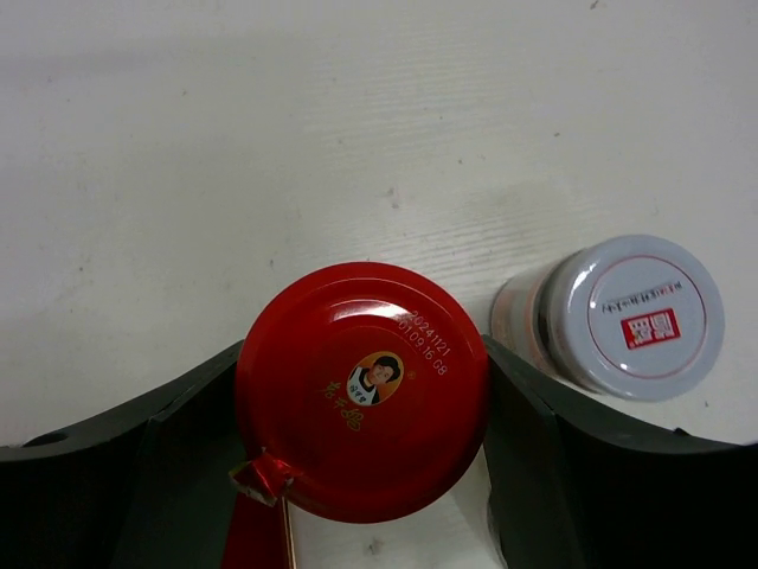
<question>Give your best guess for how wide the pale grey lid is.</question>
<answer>6.2 centimetres</answer>
